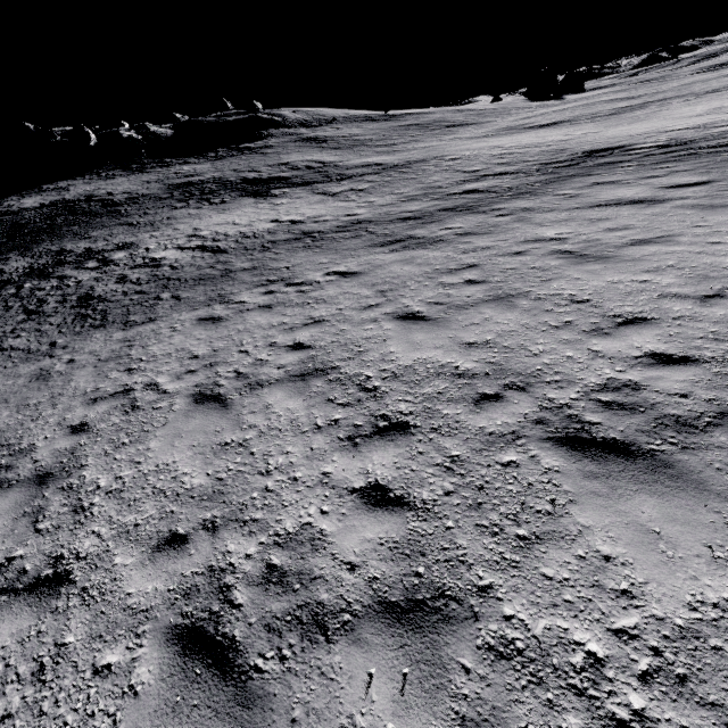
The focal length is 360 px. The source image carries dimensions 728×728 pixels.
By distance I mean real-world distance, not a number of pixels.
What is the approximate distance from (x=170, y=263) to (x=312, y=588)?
16.1 meters

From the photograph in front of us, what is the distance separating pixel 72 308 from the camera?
13172 millimetres

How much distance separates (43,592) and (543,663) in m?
4.78

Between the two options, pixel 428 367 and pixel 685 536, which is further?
pixel 428 367

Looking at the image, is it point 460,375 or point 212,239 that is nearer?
point 460,375

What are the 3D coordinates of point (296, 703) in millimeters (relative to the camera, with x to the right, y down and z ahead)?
(-481, 2414, 2588)

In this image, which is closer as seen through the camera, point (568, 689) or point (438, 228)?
point (568, 689)

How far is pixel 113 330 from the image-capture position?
35.2 feet

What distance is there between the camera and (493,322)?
647 cm

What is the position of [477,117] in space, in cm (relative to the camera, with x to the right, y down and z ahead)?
(1659, -3609, 5334)

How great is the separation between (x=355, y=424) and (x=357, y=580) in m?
2.05

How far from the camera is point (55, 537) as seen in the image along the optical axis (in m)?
4.42

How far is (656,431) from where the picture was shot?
383 cm

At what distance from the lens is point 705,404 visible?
157 inches

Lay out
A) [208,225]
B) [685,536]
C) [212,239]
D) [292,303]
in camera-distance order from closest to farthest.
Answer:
1. [685,536]
2. [292,303]
3. [212,239]
4. [208,225]

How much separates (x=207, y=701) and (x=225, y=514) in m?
1.69

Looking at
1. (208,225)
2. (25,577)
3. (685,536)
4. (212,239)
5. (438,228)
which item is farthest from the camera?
(208,225)

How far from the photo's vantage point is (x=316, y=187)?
1033 inches

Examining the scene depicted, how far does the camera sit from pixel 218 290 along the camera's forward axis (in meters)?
11.8

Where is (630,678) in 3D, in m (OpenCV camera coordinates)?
(1.70, 2.01, 2.32)

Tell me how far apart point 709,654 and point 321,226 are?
55.6ft

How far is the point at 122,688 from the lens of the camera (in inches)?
114

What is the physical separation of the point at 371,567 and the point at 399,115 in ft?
250
